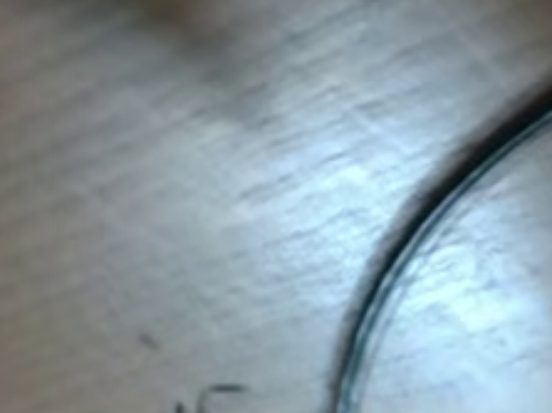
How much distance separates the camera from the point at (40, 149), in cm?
14
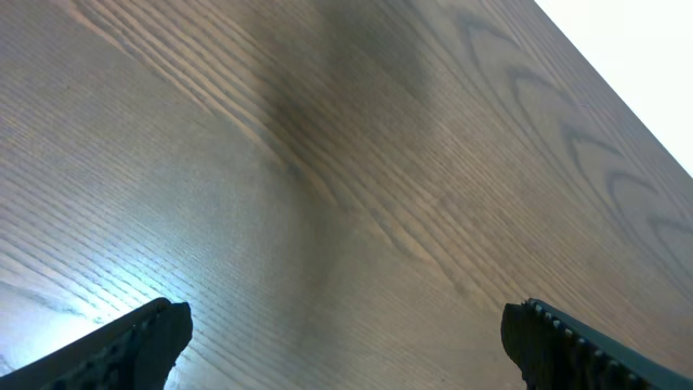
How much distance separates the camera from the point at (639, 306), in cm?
48
